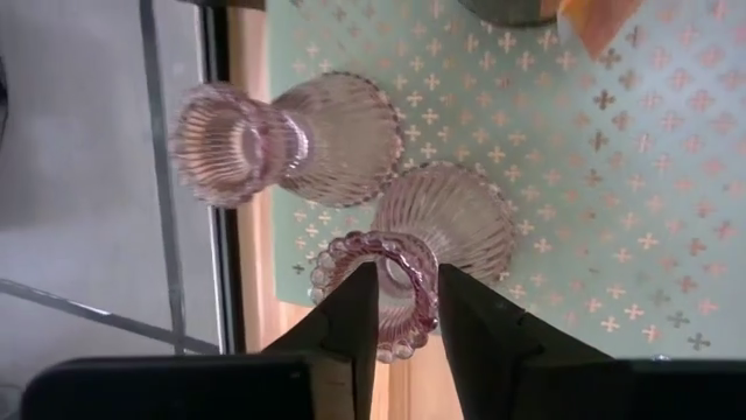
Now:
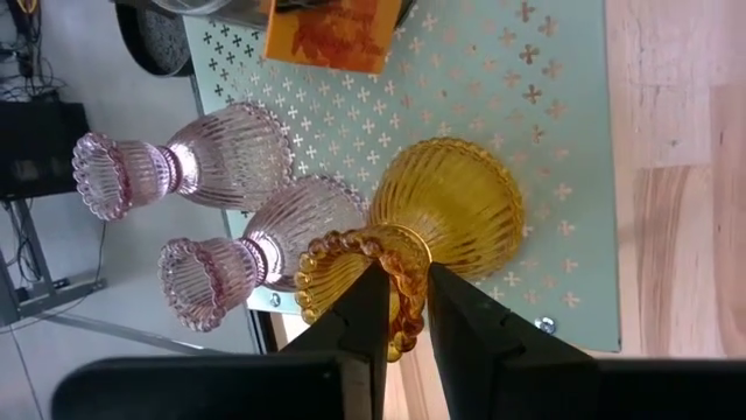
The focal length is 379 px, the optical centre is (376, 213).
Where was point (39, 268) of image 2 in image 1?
out of view
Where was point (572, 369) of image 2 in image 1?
on the gripper
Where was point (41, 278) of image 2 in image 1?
out of view
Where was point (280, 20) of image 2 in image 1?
out of view
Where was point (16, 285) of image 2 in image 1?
out of view
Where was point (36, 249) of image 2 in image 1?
out of view
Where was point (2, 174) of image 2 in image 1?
out of view
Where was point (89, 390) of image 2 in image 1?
on the gripper
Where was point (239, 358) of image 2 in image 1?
on the gripper
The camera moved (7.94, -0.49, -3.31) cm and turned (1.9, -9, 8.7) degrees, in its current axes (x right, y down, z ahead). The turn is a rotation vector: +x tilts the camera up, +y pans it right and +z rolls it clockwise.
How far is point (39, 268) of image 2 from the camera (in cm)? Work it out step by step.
Match in image 1: out of view, so can't triangulate
Depth ≈ 213.1 cm
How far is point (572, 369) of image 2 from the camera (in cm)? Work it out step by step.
Match in image 1: it moves with the camera, so can't triangulate
Depth ≈ 4.2 cm
